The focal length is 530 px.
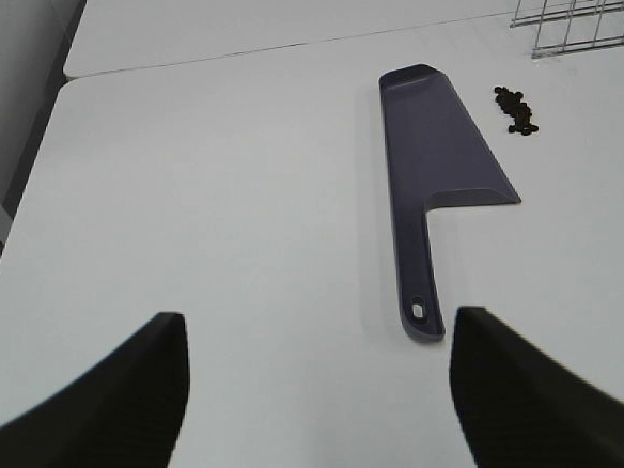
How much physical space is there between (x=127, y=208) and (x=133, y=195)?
1.8 cm

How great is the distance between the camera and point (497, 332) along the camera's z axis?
0.340 feet

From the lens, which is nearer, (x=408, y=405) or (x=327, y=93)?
(x=408, y=405)

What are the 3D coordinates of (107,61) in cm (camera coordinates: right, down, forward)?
(-25.3, -21.4, 65.0)

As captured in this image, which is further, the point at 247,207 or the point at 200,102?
the point at 200,102

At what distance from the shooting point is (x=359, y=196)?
0.477m

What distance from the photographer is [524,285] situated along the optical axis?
0.404 meters

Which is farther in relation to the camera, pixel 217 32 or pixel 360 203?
pixel 217 32

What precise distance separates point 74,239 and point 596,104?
516 mm

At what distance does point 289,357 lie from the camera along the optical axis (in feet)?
1.272

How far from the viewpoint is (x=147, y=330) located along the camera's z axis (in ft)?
0.346

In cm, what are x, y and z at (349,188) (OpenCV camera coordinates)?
(3.5, -4.2, 48.4)

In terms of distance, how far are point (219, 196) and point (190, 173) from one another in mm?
45

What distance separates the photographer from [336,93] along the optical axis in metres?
0.571

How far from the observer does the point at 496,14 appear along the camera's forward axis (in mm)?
636

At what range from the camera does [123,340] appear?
411 millimetres

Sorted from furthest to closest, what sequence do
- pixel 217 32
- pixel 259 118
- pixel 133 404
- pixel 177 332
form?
pixel 217 32 > pixel 259 118 > pixel 177 332 > pixel 133 404

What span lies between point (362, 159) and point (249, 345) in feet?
0.694

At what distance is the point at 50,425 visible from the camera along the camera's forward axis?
0.075 meters

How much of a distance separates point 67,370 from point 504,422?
1.244 feet

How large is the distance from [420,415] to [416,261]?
0.120 metres

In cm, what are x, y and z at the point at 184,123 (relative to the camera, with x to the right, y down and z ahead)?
(-13.7, -11.9, 56.4)

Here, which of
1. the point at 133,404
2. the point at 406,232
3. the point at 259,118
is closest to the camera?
the point at 133,404
